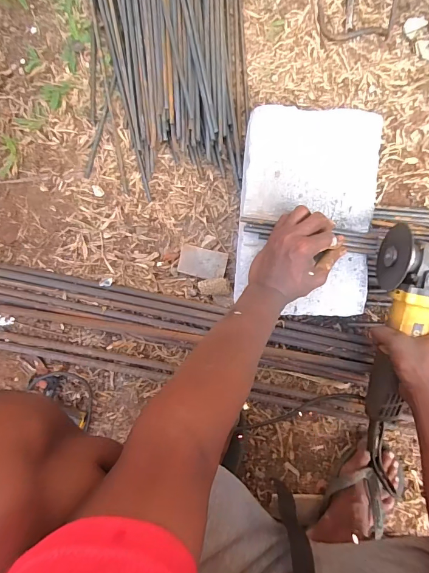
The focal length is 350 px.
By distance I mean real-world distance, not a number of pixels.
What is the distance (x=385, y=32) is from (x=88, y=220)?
0.63 meters

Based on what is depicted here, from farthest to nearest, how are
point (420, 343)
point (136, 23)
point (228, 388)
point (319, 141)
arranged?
point (136, 23) > point (319, 141) > point (420, 343) > point (228, 388)

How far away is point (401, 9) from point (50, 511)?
0.88m

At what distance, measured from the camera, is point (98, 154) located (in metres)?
0.63

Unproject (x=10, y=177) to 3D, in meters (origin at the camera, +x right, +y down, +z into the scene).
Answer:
(-0.362, -0.192, 0.626)

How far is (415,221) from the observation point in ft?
2.07

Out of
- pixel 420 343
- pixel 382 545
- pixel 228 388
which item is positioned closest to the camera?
pixel 228 388

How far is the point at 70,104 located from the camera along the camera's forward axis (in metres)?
0.63

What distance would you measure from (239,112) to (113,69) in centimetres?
23.8

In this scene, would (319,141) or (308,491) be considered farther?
(308,491)

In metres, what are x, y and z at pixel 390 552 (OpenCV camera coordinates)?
(0.206, 0.310, 0.414)

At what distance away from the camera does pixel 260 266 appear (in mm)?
503

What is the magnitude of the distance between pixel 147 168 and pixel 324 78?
1.169ft

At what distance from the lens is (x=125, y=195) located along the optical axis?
0.63 metres

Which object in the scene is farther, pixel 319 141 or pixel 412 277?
pixel 319 141

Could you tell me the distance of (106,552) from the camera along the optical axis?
175 millimetres

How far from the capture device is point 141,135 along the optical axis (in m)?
0.60

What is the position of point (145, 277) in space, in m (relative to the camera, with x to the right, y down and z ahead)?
(-0.122, -0.017, 0.625)

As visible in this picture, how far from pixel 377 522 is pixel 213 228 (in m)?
0.56

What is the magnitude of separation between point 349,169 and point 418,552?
503 mm

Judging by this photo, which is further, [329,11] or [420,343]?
[329,11]

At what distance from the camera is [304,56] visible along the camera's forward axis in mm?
635

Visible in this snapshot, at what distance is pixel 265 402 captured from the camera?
0.64 metres
